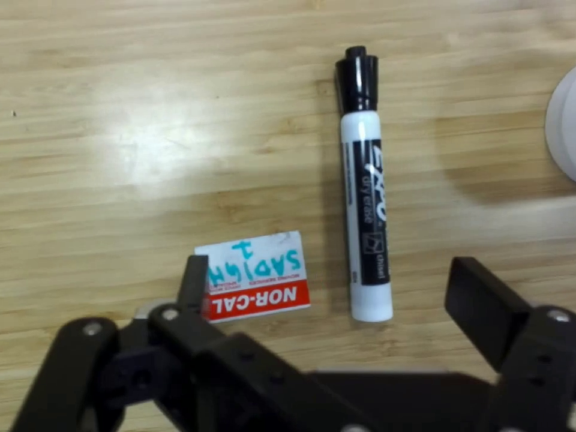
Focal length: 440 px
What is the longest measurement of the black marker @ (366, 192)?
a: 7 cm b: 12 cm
b
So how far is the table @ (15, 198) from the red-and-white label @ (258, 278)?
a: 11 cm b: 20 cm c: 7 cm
a
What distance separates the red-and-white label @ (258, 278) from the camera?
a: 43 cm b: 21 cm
b
